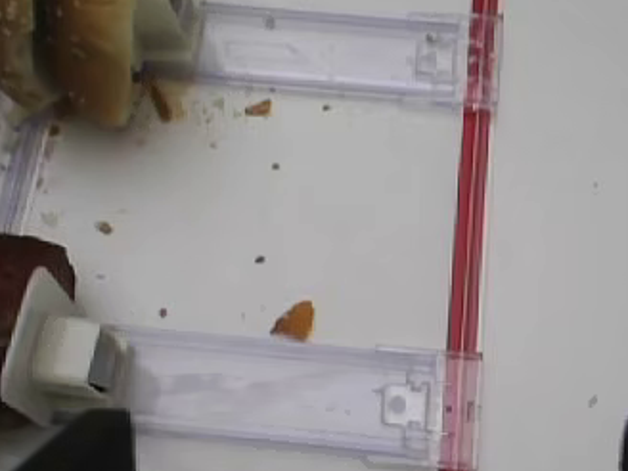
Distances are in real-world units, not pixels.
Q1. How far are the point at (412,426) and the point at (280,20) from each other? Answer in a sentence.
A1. The estimated distance from the point at (280,20) to the point at (412,426) is 16.4 cm.

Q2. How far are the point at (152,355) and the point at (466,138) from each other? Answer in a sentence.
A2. The estimated distance from the point at (466,138) to the point at (152,355) is 13.7 cm.

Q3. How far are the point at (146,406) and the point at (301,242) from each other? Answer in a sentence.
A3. The estimated distance from the point at (301,242) to the point at (146,406) is 7.7 cm.

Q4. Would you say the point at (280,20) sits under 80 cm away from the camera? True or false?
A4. true

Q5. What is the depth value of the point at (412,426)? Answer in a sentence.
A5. The point at (412,426) appears at a camera distance of 30.8 cm.

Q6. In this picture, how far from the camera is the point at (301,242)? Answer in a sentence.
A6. The point at (301,242) has a depth from the camera of 33.4 cm.

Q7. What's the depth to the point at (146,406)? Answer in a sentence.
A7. The estimated depth of the point at (146,406) from the camera is 31.7 cm.

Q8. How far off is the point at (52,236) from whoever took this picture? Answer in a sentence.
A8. By my estimate, the point at (52,236) is 34.0 cm from the camera.

